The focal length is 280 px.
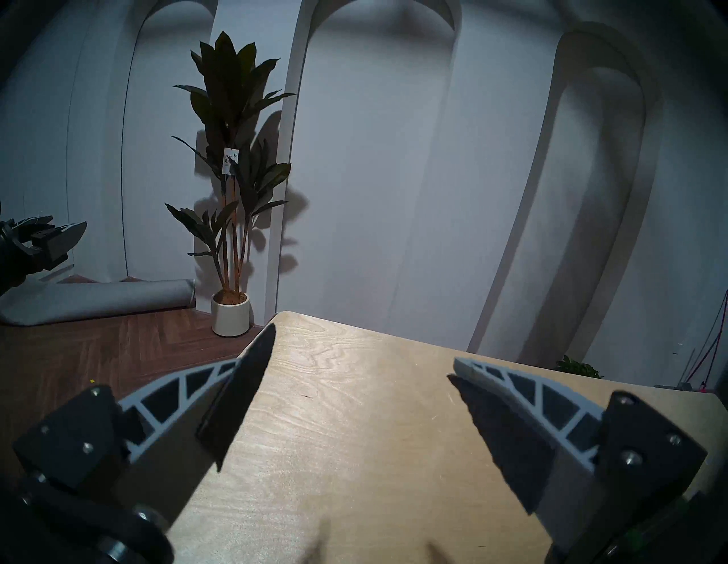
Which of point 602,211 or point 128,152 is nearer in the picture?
point 602,211

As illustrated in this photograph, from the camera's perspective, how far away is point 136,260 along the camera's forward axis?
1.938m

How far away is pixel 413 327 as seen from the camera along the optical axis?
1.666m

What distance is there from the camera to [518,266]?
5.411 feet

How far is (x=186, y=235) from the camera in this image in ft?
5.938

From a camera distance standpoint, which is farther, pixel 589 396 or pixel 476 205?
pixel 476 205

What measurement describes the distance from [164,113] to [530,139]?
84.83 inches

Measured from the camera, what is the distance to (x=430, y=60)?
132.5cm

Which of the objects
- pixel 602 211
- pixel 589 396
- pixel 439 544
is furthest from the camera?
pixel 602 211

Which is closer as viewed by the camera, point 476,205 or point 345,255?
point 476,205

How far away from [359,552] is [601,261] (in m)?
2.103

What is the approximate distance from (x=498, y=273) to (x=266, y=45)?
1820 mm

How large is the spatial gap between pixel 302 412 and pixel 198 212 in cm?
162.4

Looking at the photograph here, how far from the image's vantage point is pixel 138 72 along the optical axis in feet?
4.738

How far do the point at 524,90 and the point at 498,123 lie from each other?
21.5 cm

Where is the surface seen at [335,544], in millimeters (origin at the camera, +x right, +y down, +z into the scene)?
(-21, 217, 196)

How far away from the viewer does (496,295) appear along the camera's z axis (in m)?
1.730

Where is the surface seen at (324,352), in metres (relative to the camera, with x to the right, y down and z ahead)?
(-0.057, 0.112, 0.435)

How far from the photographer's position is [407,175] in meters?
1.546

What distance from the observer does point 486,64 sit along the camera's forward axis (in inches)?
45.25

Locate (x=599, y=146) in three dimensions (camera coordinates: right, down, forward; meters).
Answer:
(1.405, -0.799, 1.352)

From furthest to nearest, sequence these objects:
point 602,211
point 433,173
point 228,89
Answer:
point 602,211, point 433,173, point 228,89

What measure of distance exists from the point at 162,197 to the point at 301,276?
1.112 meters
